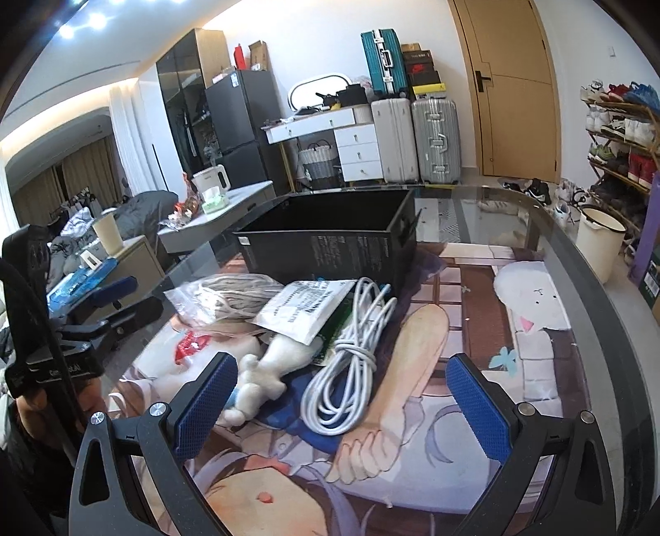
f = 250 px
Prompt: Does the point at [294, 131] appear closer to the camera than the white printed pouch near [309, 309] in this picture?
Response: No.

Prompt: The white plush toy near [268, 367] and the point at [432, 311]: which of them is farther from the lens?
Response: The point at [432, 311].

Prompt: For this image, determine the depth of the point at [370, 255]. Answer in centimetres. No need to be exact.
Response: 20 centimeters.

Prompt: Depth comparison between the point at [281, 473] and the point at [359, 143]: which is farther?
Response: The point at [359, 143].

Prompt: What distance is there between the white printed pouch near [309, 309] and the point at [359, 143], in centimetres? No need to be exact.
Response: 201 centimeters.

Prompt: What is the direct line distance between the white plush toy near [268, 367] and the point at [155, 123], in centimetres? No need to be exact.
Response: 366 centimeters.

